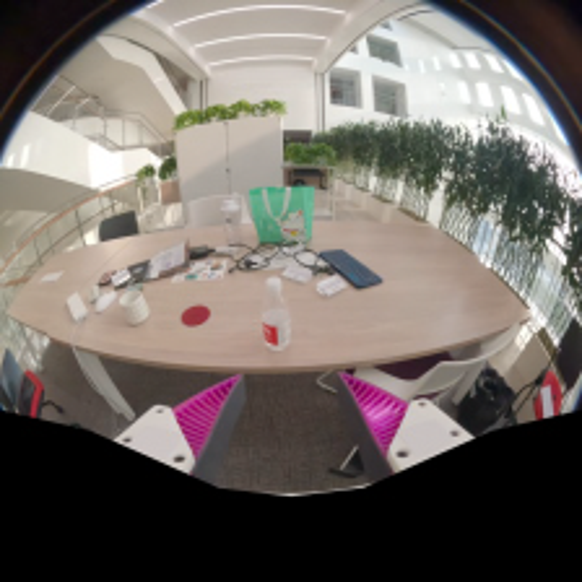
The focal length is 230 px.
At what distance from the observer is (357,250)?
97.6cm

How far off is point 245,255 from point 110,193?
5380 mm

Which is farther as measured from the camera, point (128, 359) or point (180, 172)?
point (180, 172)

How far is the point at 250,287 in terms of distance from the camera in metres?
0.737

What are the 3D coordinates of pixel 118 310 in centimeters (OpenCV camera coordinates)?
(-61.4, 7.4, 62.2)

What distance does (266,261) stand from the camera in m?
0.864

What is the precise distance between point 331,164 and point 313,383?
3049mm

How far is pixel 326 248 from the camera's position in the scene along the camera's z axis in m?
0.992

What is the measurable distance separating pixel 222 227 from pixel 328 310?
910 mm

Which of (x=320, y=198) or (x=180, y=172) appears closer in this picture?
(x=180, y=172)

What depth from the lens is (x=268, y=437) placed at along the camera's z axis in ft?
3.445

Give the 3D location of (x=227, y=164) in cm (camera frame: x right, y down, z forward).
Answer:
(-91.8, -176.1, 277.2)

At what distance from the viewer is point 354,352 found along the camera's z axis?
0.512 meters

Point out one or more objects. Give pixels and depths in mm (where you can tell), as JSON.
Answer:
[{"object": "dark bag", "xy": [494, 396]}, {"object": "long oval wooden table", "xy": [391, 313], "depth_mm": 625}, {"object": "dark office chair", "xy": [115, 229], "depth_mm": 1473}, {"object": "red cap", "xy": [196, 315], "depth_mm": 618}, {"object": "dark notebook", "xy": [349, 268], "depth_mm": 813}, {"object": "white cup", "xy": [136, 307], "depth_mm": 552}]

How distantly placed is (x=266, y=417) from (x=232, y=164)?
3.058 m

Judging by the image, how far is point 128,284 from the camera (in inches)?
29.24

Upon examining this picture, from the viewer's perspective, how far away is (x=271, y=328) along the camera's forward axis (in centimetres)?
48.5

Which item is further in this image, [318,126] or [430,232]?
[318,126]
